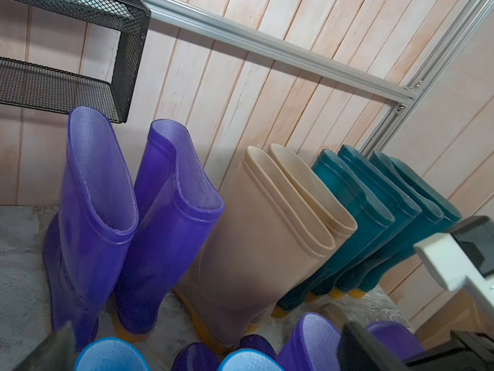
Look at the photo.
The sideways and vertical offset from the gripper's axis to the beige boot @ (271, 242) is 75 mm to the right and 153 mm down.
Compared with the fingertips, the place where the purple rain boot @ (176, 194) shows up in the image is higher.
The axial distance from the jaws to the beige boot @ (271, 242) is 218 mm.
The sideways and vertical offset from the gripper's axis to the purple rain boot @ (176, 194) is 30 mm to the left and 73 mm down.
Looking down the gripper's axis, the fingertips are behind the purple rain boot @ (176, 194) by 189 mm.
